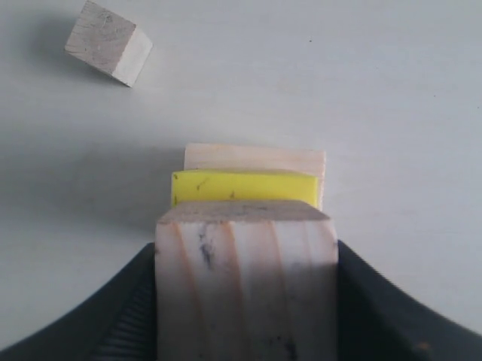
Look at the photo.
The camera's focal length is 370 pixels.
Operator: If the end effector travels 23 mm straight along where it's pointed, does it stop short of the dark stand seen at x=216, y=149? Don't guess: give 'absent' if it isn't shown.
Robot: absent
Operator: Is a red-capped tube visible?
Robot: no
